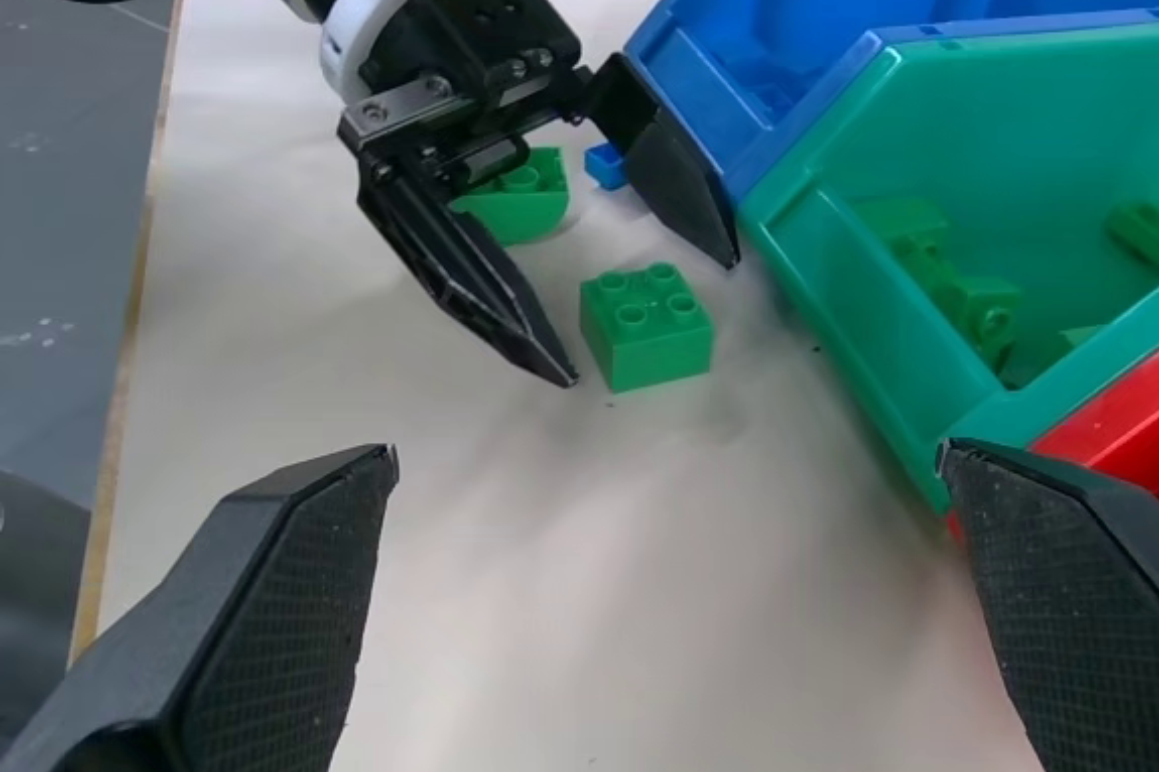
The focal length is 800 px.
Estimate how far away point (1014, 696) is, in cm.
8.7
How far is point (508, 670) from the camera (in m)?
0.175
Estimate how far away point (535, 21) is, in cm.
22.2
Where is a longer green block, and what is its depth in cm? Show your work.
Location: (508, 192)
Edges: (506, 176), (545, 235)
Apparent size = √((545 − 506)² + (235 − 176)²) = 71 px
Actual size ≈ 2.3 cm
Distance from the camera = focal length × actual size / apparent size = 800 × 2.3 / 71 = 25.9 cm
